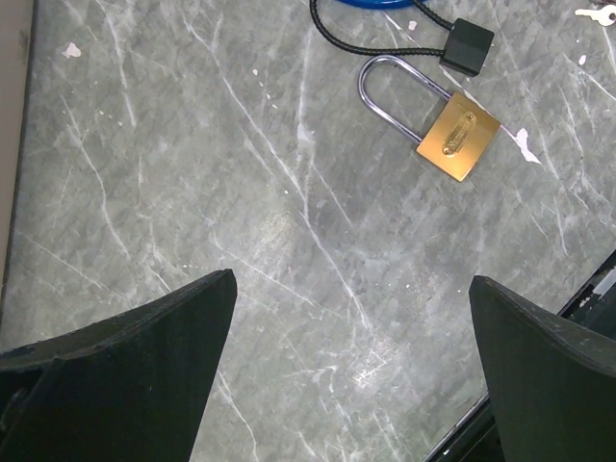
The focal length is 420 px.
Q: Which side of the brass padlock would I tap, left or right as seen in the image, to move it closer to the small key at x=605, y=21? Return JSON.
A: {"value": "left"}
Q: If the arm reached for the image centre instead of the brass padlock, which way would it be off from the brass padlock, right or left? Return JSON.
A: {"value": "left"}
Q: Would cropping away the right half of the photo leave the small key at x=605, y=21 in it? Return JSON.
A: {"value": "no"}
